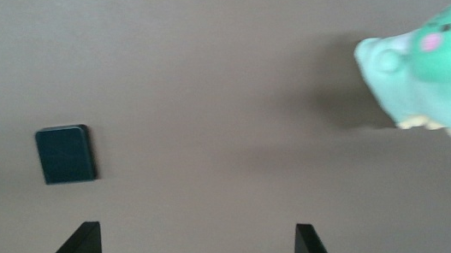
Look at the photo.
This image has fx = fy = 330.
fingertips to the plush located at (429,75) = 20.5 centimetres to the right, 7.6 centimetres up and 15.2 centimetres forward
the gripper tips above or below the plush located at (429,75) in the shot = below
